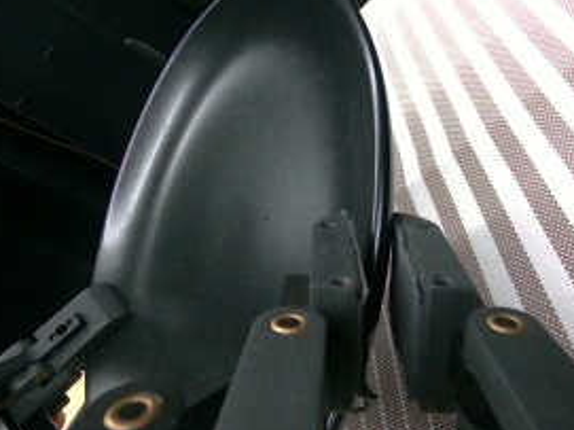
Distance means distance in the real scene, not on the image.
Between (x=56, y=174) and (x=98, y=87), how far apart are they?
346mm

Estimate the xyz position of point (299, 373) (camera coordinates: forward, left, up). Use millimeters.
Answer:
(60, -2, -21)

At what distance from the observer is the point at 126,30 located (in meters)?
1.748

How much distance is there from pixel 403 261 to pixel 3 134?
1752mm

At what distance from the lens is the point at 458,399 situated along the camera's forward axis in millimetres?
72

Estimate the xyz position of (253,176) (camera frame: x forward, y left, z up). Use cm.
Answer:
(20.6, 1.4, 1.7)

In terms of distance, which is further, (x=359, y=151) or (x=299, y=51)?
(x=299, y=51)

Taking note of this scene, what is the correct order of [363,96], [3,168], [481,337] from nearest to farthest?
[481,337]
[363,96]
[3,168]

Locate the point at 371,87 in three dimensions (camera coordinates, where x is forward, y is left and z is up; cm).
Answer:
(12.1, -2.3, 3.4)

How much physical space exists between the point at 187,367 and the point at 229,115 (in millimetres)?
117

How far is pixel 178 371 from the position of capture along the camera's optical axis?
7.84 inches

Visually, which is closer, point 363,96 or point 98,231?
point 363,96

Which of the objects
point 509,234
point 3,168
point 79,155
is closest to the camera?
point 509,234

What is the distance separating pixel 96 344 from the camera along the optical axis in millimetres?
236

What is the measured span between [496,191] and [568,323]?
7.9cm

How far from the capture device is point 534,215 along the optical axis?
20.4 cm

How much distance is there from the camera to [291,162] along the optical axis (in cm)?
18.8

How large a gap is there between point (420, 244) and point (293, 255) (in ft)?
0.294

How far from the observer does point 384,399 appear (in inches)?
8.85

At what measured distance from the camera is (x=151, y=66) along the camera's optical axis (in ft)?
5.907

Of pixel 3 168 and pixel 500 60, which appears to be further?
pixel 3 168

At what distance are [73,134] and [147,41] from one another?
0.440 metres

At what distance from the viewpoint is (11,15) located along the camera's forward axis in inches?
63.40
